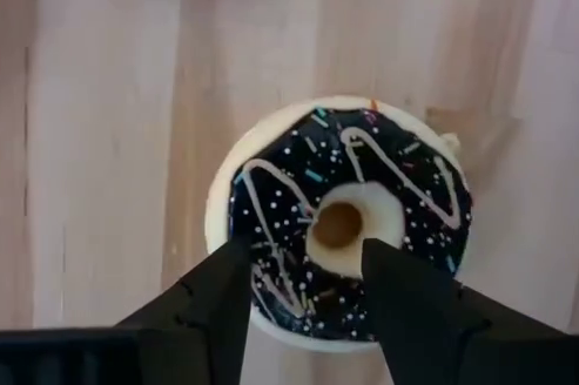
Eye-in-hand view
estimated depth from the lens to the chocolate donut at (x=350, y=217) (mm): 131
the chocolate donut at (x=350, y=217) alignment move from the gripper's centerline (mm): right 15; up 1
